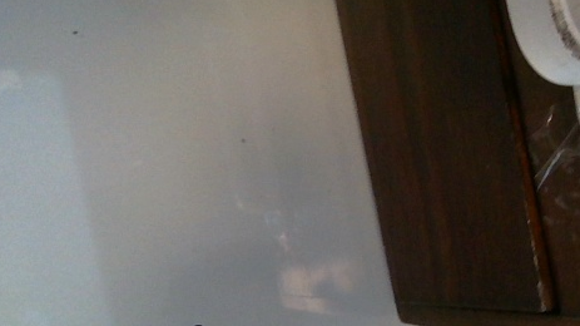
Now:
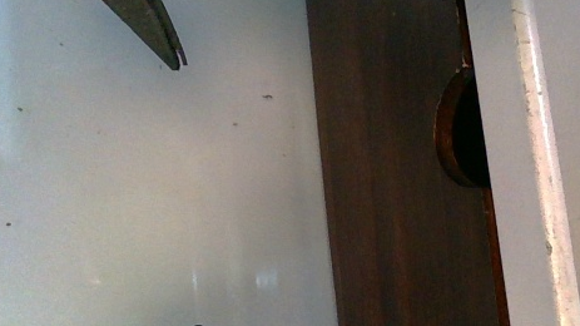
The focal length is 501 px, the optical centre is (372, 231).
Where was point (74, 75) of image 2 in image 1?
out of view
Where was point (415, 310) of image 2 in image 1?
[427, 77]
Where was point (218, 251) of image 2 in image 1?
[252, 69]
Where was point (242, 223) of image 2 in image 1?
[270, 47]
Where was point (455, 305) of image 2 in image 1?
[460, 51]
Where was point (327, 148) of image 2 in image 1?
out of view
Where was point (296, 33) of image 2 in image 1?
out of view
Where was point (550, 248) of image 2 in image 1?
out of view
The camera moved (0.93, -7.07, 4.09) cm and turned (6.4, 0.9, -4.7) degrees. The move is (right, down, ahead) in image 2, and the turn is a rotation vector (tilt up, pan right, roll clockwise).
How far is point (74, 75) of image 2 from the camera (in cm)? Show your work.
Match in image 1: out of view, so can't triangulate
Estimated depth ~ 21.5 cm
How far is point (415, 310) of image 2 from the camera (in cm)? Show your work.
Match in image 1: (427, 77)
Lens distortion: small
With the camera's turn undone = (427, 77) rotated by (-6.4, -0.9, 4.7) degrees = (428, 141)
Parallax in y = 141 - 310 = -169 px
Pixels from centre = 141 - 231 = -90 px
Depth = (focal length * move down - pixels from centre * move ahead) / parallax = (501 * (-7.07) - (-90) * 4.09) / (-169) = (-3542.07 - (-368.1)) / (-169) = -3173.97 / (-169) = 18.8 cm
